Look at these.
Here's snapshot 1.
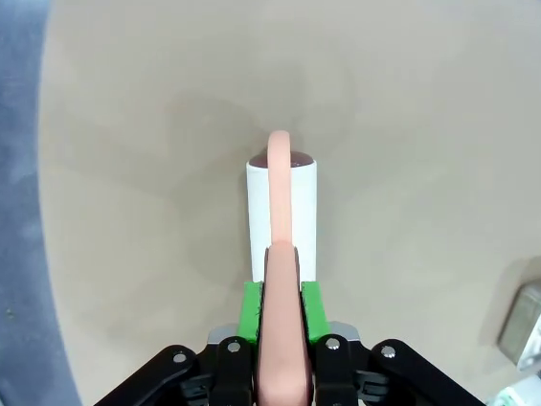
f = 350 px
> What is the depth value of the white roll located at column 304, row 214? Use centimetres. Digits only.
19.9
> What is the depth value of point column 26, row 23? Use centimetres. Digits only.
76.7
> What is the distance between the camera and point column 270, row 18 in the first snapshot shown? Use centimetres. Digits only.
21.4
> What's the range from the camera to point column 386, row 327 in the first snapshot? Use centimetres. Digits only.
31.5
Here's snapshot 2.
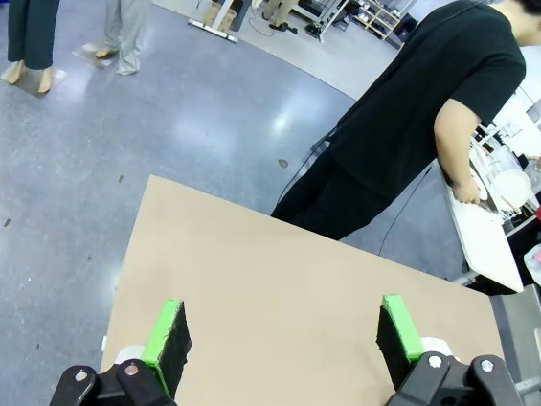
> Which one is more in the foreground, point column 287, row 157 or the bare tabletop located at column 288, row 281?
bare tabletop located at column 288, row 281
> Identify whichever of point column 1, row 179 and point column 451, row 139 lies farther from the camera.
point column 1, row 179
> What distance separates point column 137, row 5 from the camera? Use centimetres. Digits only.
165.1
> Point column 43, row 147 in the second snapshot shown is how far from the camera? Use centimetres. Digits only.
137.6
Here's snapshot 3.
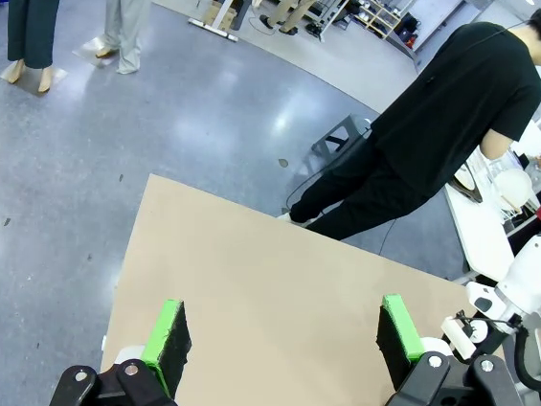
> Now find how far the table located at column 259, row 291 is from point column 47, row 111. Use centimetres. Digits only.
156.6
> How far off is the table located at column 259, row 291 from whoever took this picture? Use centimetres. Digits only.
59.9
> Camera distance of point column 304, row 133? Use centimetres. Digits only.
252.4
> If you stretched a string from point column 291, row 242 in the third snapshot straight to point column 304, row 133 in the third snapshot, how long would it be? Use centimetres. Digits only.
192.4
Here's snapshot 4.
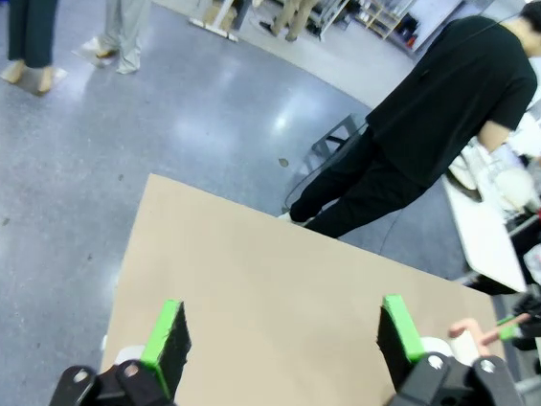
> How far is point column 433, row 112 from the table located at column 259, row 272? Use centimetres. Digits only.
72.6
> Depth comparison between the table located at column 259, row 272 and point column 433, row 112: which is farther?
point column 433, row 112
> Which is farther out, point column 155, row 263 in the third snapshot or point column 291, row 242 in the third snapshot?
point column 291, row 242 in the third snapshot
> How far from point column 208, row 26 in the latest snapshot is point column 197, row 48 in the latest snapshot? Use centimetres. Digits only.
36.7
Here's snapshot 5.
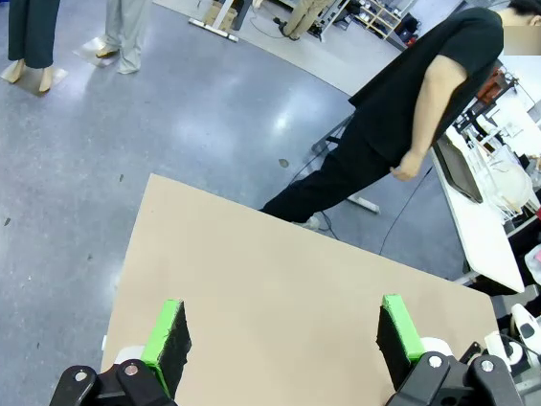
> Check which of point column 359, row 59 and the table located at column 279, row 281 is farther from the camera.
point column 359, row 59
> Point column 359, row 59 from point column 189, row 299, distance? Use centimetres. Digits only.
460.2
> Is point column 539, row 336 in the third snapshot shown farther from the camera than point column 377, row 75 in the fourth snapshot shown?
no
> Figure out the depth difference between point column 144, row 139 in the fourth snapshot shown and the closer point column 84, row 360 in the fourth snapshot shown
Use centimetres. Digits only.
70.2
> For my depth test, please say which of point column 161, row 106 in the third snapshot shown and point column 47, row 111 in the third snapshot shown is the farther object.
point column 161, row 106 in the third snapshot shown
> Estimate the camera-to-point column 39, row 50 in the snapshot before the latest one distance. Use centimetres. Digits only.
136.4
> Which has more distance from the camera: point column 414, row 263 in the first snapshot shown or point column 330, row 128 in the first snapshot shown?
point column 414, row 263 in the first snapshot shown
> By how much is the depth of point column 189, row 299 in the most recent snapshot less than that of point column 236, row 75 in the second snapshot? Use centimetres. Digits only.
201.0
